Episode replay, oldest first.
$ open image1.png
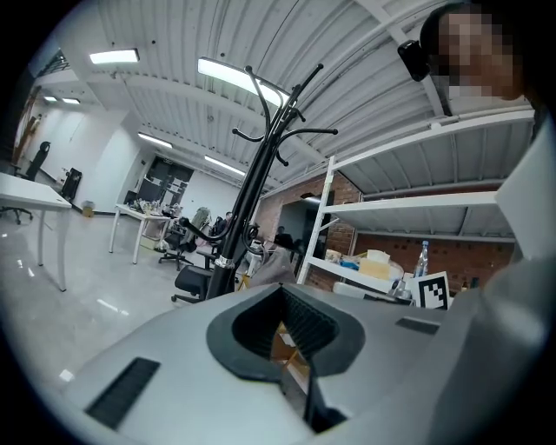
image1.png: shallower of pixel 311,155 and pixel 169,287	pixel 169,287
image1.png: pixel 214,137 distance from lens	2.60 meters
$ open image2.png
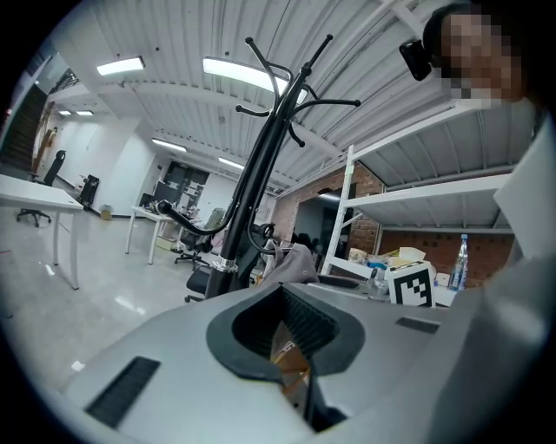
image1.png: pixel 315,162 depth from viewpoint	2.33 meters
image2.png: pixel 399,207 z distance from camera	0.60 meters
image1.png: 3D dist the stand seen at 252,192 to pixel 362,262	0.67 meters
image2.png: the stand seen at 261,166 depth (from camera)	0.26 meters
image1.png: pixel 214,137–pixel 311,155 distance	2.27 meters
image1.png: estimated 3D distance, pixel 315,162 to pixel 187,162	4.11 meters
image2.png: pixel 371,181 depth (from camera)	1.39 meters
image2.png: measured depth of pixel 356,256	0.78 meters
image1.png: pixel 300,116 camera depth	0.52 meters
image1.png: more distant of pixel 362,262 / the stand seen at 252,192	pixel 362,262
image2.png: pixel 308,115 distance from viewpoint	1.64 meters
